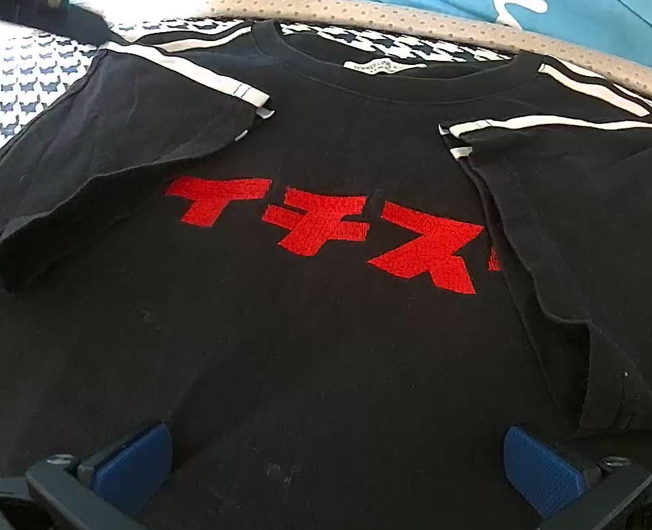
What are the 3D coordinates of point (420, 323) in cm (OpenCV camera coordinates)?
(3.0, 1.9, 16.2)

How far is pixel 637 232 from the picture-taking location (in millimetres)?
173

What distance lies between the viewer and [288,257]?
181 millimetres

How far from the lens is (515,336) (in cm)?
15.7

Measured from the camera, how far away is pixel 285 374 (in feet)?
0.501

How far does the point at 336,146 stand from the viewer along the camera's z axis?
0.704 feet

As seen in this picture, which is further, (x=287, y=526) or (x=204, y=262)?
(x=204, y=262)

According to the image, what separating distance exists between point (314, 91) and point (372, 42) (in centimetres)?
8.1

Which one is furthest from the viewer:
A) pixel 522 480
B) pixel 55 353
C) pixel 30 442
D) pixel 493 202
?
pixel 493 202

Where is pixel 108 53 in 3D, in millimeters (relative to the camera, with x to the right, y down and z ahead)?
(-134, -133, 276)

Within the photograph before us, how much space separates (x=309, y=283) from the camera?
0.570 ft

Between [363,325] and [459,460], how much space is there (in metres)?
0.053

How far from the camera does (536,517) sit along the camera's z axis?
0.393 ft

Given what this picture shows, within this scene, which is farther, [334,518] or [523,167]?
[523,167]

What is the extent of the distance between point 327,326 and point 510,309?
0.061 meters

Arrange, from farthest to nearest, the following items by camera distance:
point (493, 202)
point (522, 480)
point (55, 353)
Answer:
point (493, 202) → point (55, 353) → point (522, 480)

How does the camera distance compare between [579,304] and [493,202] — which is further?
[493,202]

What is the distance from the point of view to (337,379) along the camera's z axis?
15.1 centimetres

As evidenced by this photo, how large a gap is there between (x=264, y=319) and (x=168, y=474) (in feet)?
0.194

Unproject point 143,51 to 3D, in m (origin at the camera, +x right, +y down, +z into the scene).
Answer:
(-0.102, -0.121, 0.257)

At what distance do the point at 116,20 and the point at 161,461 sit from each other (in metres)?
0.357

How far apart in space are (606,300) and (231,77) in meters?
0.202

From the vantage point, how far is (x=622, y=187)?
188 millimetres
